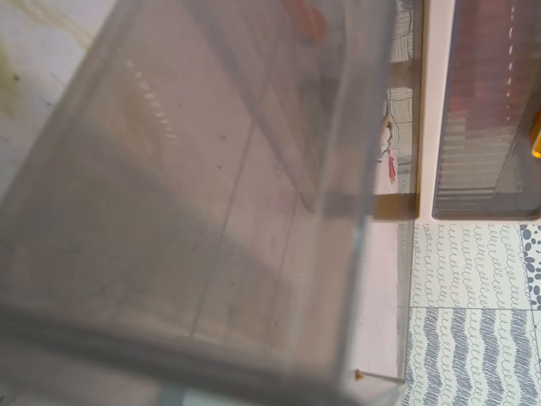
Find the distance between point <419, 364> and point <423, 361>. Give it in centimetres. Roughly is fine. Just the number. 1
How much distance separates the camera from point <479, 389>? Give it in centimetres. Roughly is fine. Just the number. 54
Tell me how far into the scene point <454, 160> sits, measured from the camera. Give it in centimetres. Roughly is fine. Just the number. 18
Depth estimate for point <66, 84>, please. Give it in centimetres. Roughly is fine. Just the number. 10
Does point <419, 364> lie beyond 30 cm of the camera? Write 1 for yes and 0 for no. 1
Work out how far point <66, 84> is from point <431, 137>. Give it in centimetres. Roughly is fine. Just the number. 16
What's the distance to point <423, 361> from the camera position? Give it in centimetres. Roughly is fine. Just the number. 61
